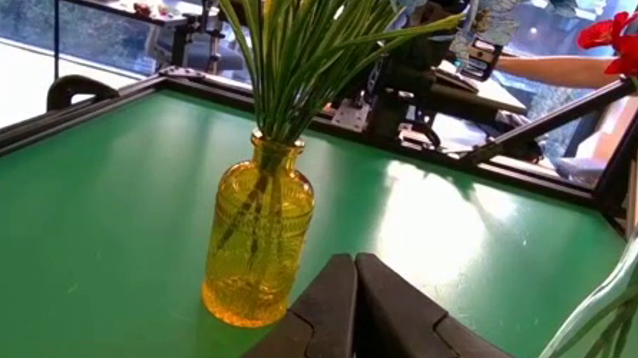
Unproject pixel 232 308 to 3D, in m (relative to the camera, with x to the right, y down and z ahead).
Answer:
(-0.060, 0.091, 0.320)

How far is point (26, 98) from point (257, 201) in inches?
125.95

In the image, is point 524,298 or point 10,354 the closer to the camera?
point 10,354

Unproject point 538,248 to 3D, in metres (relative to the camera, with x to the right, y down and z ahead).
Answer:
(0.278, 0.089, 0.589)

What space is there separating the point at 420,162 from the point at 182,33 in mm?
1884

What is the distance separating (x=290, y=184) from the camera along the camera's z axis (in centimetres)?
29.7

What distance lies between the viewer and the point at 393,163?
2.427ft

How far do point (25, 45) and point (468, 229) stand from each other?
3.72 m

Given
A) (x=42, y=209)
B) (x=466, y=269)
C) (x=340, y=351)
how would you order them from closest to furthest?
1. (x=340, y=351)
2. (x=42, y=209)
3. (x=466, y=269)

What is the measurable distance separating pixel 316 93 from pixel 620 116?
0.70 meters

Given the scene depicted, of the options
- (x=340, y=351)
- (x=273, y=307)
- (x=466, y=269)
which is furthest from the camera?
(x=466, y=269)

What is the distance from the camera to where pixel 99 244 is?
15.07 inches

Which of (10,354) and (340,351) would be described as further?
(10,354)

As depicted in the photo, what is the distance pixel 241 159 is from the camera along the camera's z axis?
1.993 feet

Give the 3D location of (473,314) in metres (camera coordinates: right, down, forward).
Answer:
(0.142, 0.125, 0.425)

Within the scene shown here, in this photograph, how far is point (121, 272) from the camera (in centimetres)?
35.9

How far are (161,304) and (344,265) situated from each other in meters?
0.28

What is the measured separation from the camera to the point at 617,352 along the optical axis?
0.29 meters

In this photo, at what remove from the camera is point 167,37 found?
7.500ft

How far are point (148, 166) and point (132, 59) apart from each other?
2945 millimetres

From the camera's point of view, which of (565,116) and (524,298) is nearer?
(524,298)

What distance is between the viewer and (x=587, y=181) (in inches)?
32.17

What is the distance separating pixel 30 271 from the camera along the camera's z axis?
33.6 centimetres
